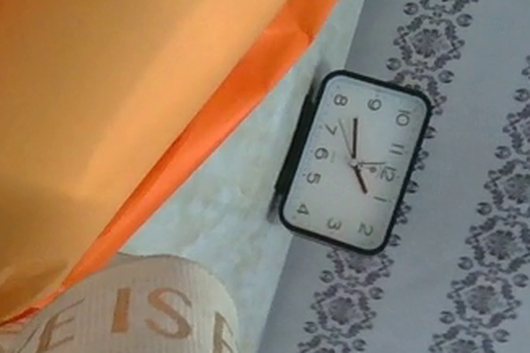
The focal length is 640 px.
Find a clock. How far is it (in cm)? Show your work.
Position in the image: (355, 163)
Endpoints: (324, 242), (376, 79)
Size in pixels = √((376 − 324)² + (242 − 79)²) = 171 px
Real size ≈ 14.6 cm
Distance from the camera = focal length × real size ÷ size in pixels = 640 × 14.6 ÷ 171 = 54.6 cm
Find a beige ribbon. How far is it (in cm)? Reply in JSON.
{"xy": [47, 339], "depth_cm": 10.4}
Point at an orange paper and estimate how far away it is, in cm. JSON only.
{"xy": [47, 77], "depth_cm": 10.7}
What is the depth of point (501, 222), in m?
0.65
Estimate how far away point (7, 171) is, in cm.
11.0
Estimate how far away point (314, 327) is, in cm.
70.7
